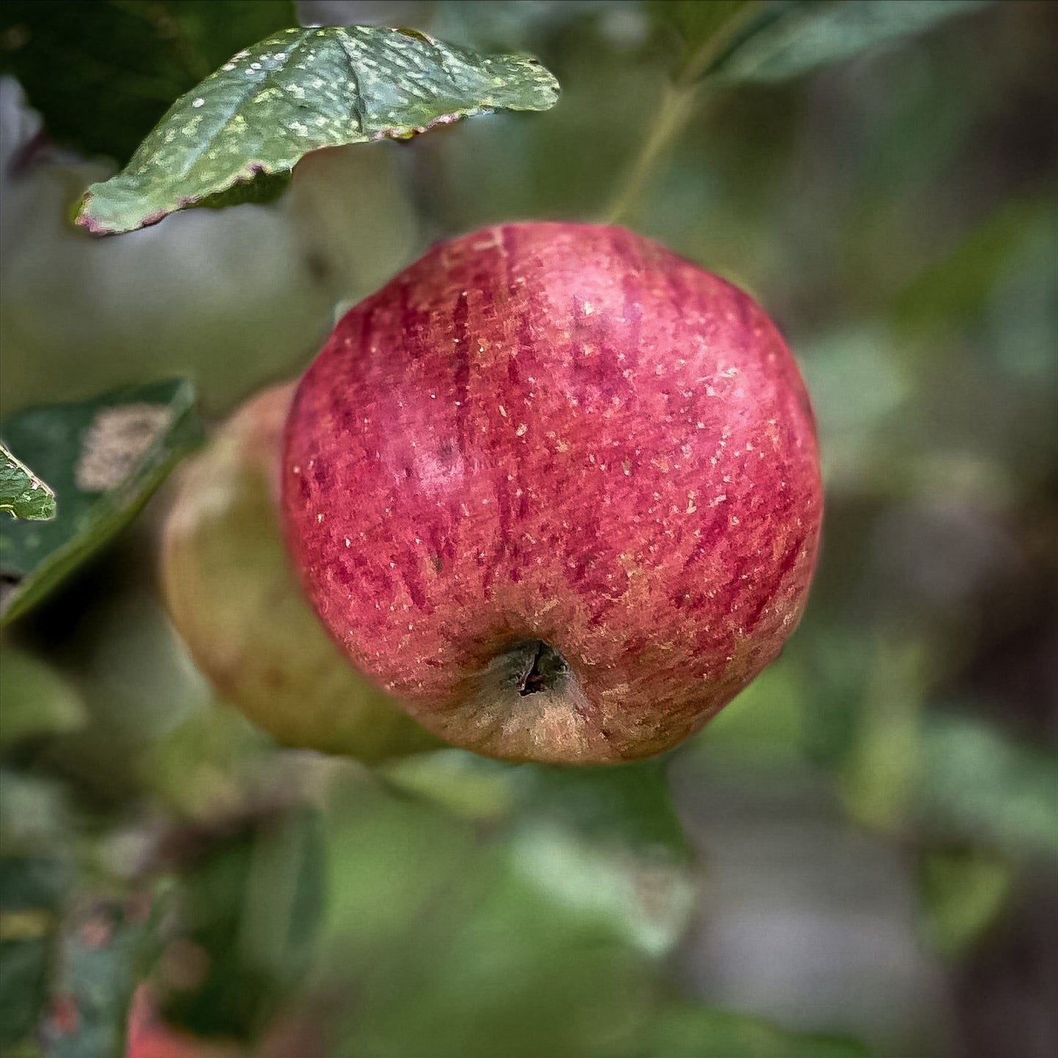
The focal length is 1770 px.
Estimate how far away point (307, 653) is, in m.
0.29
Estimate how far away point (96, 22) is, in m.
0.27
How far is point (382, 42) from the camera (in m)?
0.21
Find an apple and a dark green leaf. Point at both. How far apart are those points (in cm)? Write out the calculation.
Apple: pixel (553, 490), depth ~ 22.0 cm
Dark green leaf: pixel (306, 114), depth ~ 20.5 cm
Offset in the image plane ~ 5.2 cm
Depth offset = 22.0 - 20.5 = 1.5 cm
Distance = sqrt(offset in the image plane**2 + depth offset**2) = sqrt(5.2**2 + 1.5**2) = 5.4 cm
